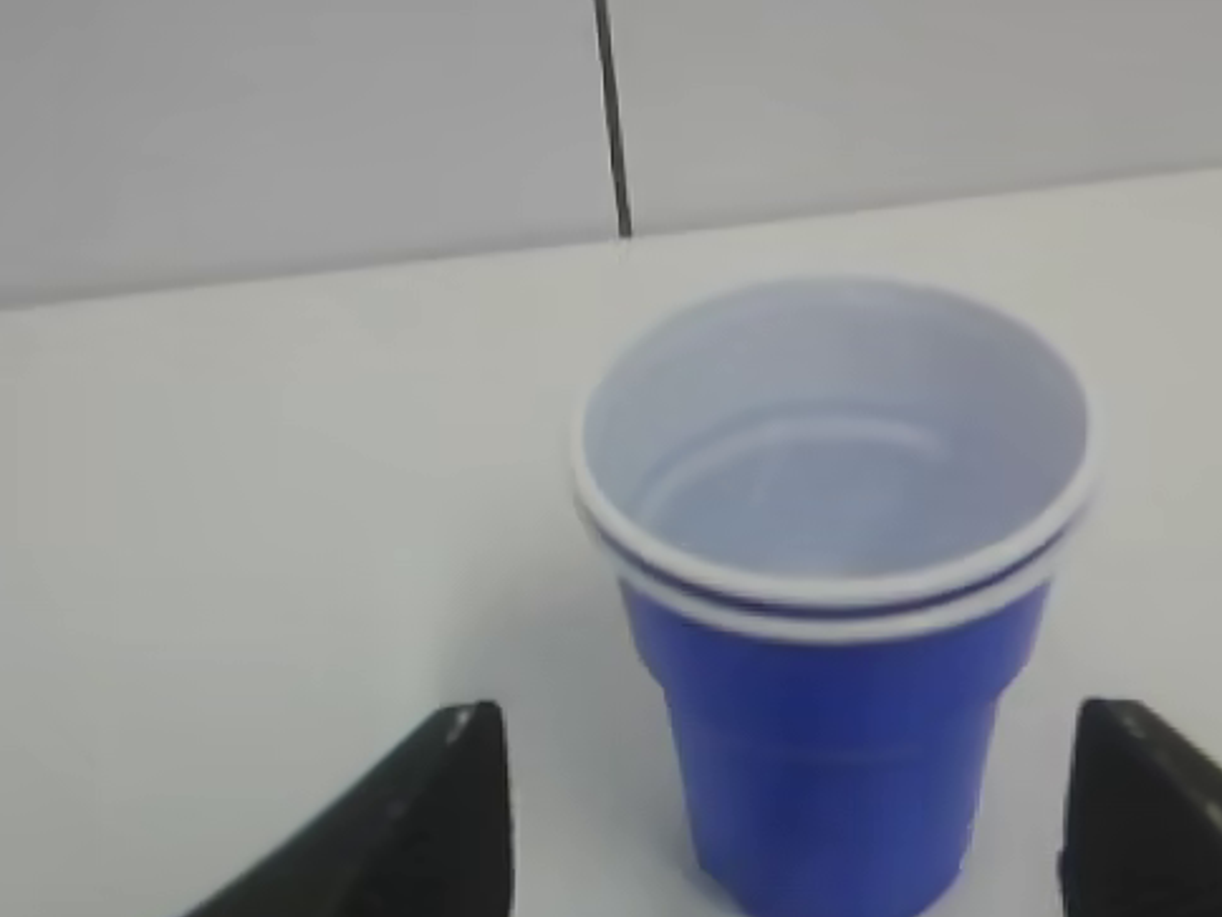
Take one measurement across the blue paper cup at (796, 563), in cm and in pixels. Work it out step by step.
Physical size ≈ 10.2 cm
Endpoints: (697, 849), (895, 284)
Size in the image = sqrt((895 - 697)^2 + (849 - 284)^2) = 599 px
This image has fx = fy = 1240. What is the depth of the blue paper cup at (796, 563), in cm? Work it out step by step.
Distance from the camera = focal length * physical size / size in the image = 1240 * 10.2 / 599 = 21.1 cm
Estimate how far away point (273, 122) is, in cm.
35.8
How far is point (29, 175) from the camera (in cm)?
35.2
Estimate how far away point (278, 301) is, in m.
0.388
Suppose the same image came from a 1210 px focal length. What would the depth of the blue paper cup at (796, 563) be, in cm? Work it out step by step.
Distance from the camera = focal length * physical size / size in the image = 1210 * 10.2 / 599 = 20.6 cm
